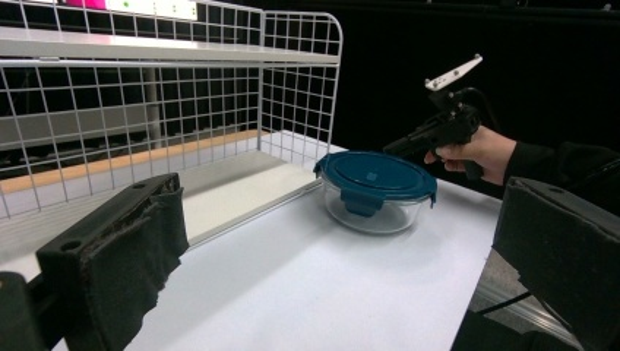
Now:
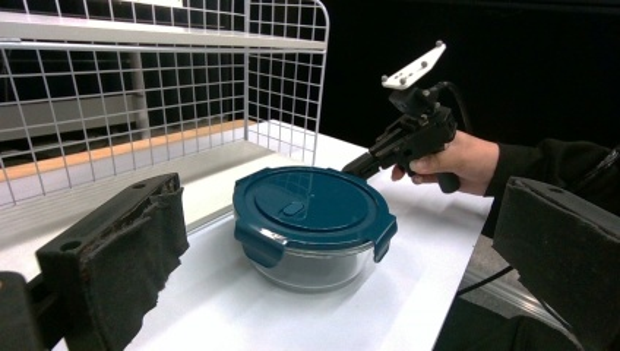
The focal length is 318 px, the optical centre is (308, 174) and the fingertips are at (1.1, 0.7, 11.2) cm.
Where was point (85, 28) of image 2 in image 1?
[111, 46]
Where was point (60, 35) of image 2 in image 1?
[88, 53]
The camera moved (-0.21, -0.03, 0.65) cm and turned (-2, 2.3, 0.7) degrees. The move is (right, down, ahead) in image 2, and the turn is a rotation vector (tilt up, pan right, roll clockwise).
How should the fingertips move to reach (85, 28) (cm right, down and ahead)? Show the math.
Same point in image 1: (111, 46)
Lens distortion: small
Without the rotation = (111, 46) rotated by (2, -2.3, -0.7) degrees = (88, 32)
Parallax in y = 32 - 28 = 4 px, too small to triangulate
Depth by eye ~ 20.5 cm
Right of the camera ~ -14.6 cm
Down from the camera ~ -9.6 cm
From the fingertips = (right, down, depth) - fingertips = (-14.6, -9.6, 20.5) - (1.1, 0.7, 11.2) = (-15.7, -10.3, 9.3) cm
Between the fingers? no
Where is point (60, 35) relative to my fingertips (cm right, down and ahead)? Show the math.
Same point in image 1: (88, 53)
Lens distortion: small
Without the rotation = (88, 53) rotated by (2, -2.3, -0.7) degrees = (64, 39)
Parallax in x = 64 - 60 = 4 px, too small to triangulate
Depth by eye ~ 19.6 cm
Right of the camera ~ -15.5 cm
Down from the camera ~ -8.7 cm
From the fingertips = (right, down, depth) - fingertips = (-15.5, -8.7, 19.6) - (1.1, 0.7, 11.2) = (-16.6, -9.4, 8.4) cm
Between the fingers? no
